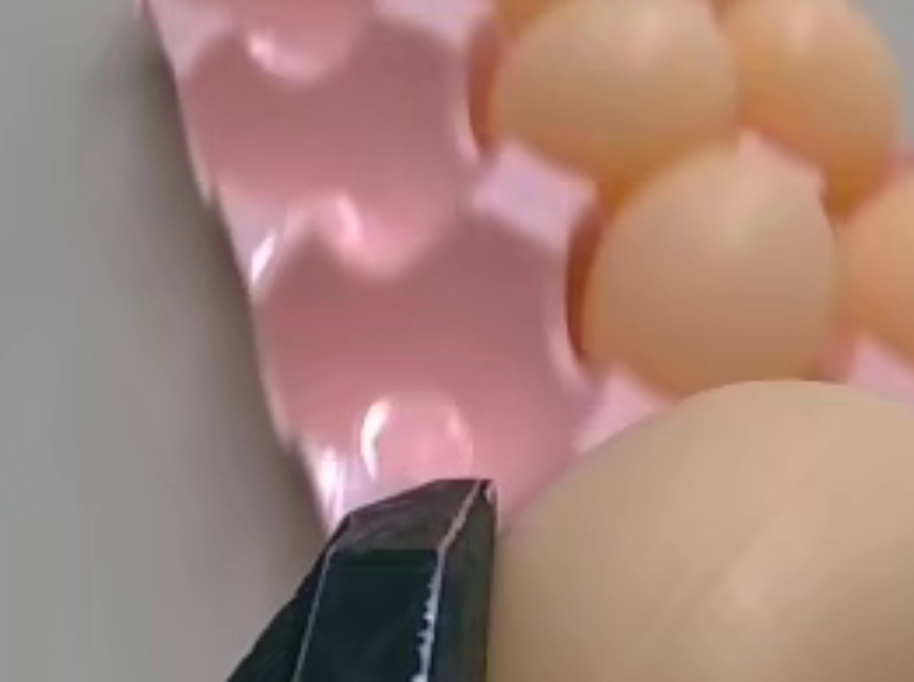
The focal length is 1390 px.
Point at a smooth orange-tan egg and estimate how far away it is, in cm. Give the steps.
Pixel: (712, 285)
Edge pixels: (590, 271), (835, 271)
Apparent size = 835 − 590 = 245 px
Physical size ≈ 3.8 cm
Distance from the camera = focal length × physical size ÷ apparent size = 1390 × 3.8 ÷ 245 = 21.6 cm
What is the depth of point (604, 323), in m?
0.211
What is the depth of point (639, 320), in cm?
20.9
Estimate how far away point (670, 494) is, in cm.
9.1
